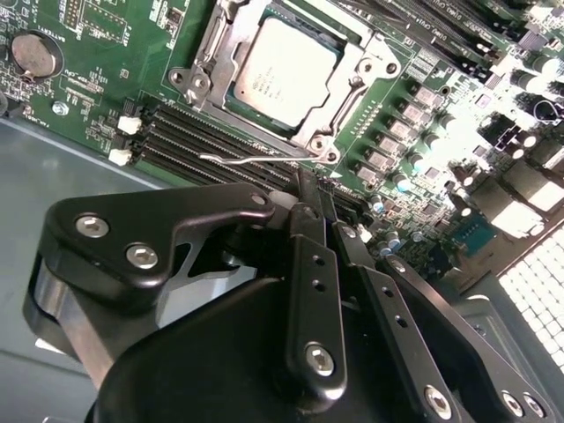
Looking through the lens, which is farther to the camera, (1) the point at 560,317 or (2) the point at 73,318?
(1) the point at 560,317

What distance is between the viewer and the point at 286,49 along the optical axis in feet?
0.545

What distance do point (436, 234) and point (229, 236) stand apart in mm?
177

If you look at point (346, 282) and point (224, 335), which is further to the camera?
point (346, 282)

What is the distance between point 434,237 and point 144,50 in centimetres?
20.9

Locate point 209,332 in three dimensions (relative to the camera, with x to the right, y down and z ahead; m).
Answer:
(-0.014, 0.024, 0.068)

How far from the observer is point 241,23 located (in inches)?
6.35

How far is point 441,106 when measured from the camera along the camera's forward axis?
0.187 metres

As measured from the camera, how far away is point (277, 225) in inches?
4.48

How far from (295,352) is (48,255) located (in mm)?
52

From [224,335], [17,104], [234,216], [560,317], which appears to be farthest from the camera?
[17,104]

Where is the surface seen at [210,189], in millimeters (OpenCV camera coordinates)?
(-21, -6, 105)

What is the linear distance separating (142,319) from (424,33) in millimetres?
174

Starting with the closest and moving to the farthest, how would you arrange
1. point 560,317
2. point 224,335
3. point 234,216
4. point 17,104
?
point 224,335
point 234,216
point 560,317
point 17,104

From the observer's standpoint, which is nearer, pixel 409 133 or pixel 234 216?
pixel 234 216

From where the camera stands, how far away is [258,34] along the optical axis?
16.3 centimetres

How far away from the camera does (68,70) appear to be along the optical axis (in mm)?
181

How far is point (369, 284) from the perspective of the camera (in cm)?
9.4

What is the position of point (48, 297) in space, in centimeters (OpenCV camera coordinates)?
(-4.9, 1.9, 7.3)

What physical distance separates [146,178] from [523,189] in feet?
0.713

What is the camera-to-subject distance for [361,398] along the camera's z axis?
67 millimetres

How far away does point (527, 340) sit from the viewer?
0.176m
